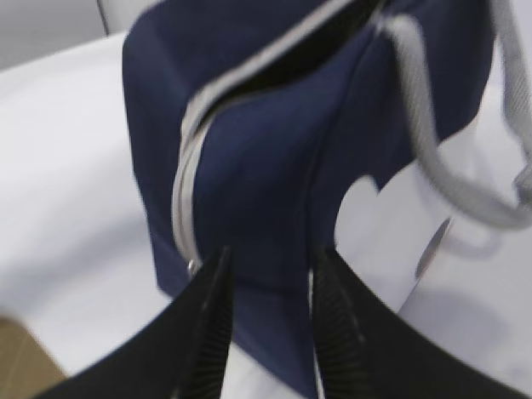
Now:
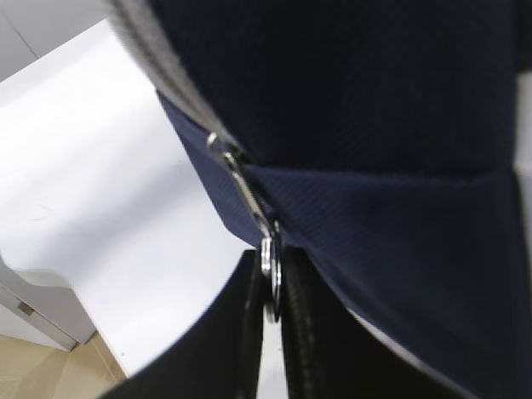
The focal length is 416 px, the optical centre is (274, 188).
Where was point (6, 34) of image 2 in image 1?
out of view
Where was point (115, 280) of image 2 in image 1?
[59, 319]
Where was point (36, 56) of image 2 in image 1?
out of view
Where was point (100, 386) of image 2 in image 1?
out of view
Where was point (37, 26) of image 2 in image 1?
out of view
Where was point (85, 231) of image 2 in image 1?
[27, 276]
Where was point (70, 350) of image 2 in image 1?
out of view
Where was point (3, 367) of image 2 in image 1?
out of view
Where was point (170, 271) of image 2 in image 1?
[106, 317]
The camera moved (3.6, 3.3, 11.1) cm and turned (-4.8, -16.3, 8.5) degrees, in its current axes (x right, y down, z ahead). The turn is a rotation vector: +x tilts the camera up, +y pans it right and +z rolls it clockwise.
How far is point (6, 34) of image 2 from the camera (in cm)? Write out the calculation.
In image 1: out of view, so can't triangulate
Depth: about 92.5 cm
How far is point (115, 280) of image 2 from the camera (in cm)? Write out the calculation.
In image 1: (59, 319)
Lens distortion: small
Without the rotation = (59, 319) rotated by (4.8, 16.3, -8.5) degrees = (212, 290)
Shift in x = 212 - 115 = 97 px
Pixels from centre = 212 - 274 = -62 px
Depth = (focal length * move right - pixels from centre * move ahead) / shift = (416 * 3.6 - (-62) * 11.1) / 97 = (1497.6 - (-688.2)) / 97 = 2185.8 / 97 = 22.5 cm
